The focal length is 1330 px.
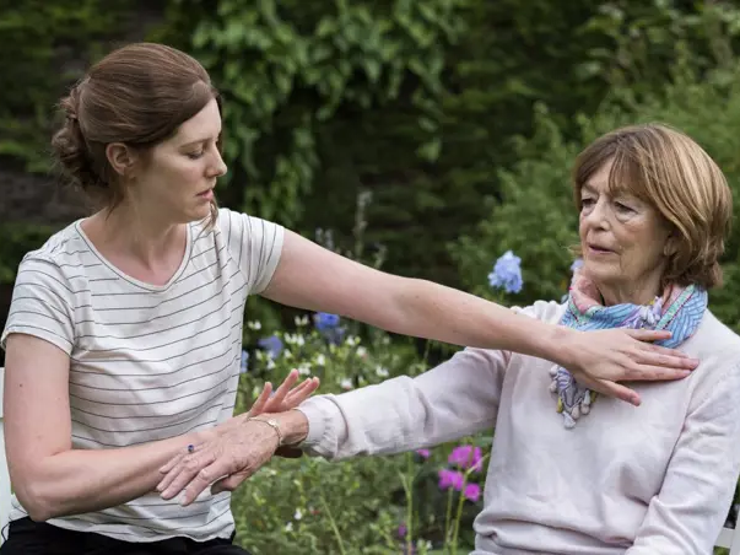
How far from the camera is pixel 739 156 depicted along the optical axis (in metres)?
4.52

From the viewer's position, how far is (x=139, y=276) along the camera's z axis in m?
2.56

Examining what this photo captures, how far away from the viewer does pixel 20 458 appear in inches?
91.2

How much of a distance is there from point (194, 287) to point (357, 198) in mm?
4202

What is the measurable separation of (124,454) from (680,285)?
110 centimetres

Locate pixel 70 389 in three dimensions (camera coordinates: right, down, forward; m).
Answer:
(-0.56, 0.21, 2.49)

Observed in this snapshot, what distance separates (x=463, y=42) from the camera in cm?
674

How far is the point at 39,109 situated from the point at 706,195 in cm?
472

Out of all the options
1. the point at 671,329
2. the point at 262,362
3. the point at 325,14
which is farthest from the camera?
the point at 325,14

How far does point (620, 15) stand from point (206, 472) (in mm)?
4854

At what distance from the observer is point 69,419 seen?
2371 millimetres

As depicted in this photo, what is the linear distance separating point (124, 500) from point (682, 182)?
1170 mm

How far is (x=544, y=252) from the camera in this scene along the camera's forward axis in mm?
4601

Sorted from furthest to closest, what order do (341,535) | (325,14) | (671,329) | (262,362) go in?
1. (325,14)
2. (262,362)
3. (341,535)
4. (671,329)

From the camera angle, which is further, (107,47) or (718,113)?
(107,47)

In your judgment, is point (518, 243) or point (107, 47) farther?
point (107, 47)

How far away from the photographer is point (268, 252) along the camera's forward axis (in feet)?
8.81

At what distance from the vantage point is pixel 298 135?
647cm

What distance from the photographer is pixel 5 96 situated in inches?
261

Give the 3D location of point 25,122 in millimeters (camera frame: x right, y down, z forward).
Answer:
(-1733, -780, 6684)

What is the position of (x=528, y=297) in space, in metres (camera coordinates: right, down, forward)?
(0.56, 0.07, 4.73)

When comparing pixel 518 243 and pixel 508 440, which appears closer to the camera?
pixel 508 440

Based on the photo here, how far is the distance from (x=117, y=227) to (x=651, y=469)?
43.7 inches
